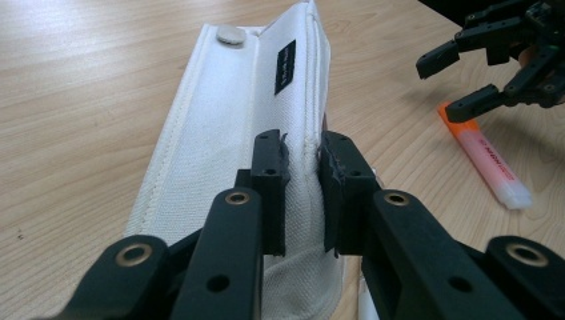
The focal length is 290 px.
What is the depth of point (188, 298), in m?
0.05
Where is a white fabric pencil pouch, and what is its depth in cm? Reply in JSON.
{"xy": [228, 127], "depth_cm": 20.4}
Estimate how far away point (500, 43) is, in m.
0.27
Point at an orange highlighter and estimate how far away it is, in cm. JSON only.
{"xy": [488, 166], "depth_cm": 25.6}
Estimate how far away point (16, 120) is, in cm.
18.1
